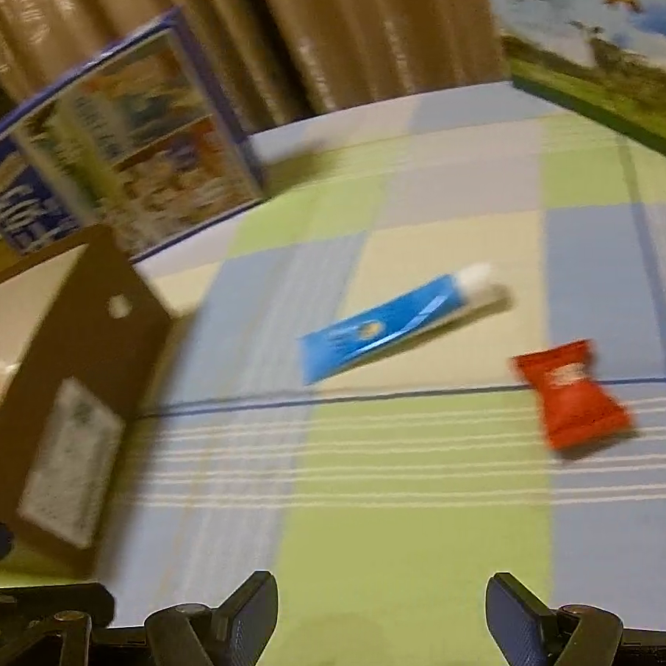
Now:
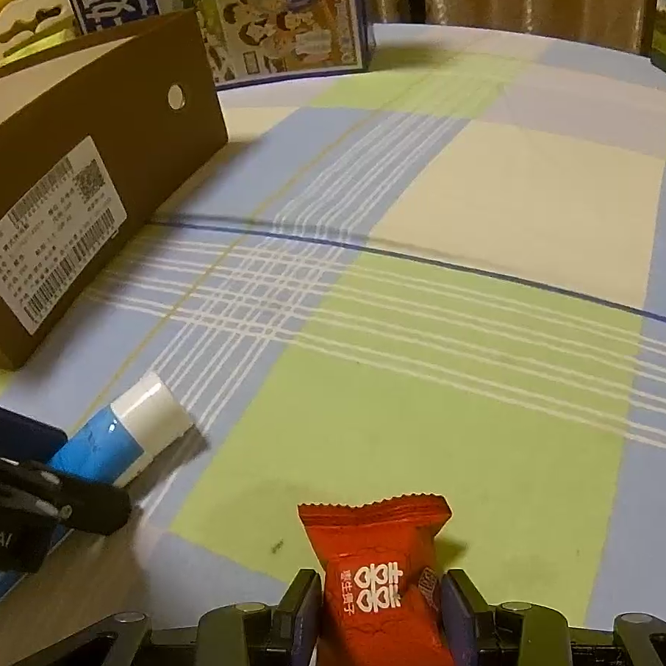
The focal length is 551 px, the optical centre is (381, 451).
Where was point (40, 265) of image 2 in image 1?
[71, 495]
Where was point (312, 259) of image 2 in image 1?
[283, 423]
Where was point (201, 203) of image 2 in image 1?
[175, 389]
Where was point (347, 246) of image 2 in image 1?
[306, 403]
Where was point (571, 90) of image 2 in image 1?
[446, 157]
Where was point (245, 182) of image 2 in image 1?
[204, 359]
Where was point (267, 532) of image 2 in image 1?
[319, 655]
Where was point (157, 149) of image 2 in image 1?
[123, 357]
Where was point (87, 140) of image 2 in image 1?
[69, 382]
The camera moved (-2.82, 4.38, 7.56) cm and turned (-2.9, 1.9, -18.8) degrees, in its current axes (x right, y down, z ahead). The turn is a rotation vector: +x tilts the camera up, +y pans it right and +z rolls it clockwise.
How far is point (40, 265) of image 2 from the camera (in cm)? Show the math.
In image 1: (71, 495)
Lens distortion: too large to triangulate
Estimated depth: about 24.6 cm
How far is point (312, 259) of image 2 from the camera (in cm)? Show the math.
In image 1: (283, 423)
Lens distortion: too large to triangulate
Estimated depth: about 27.5 cm
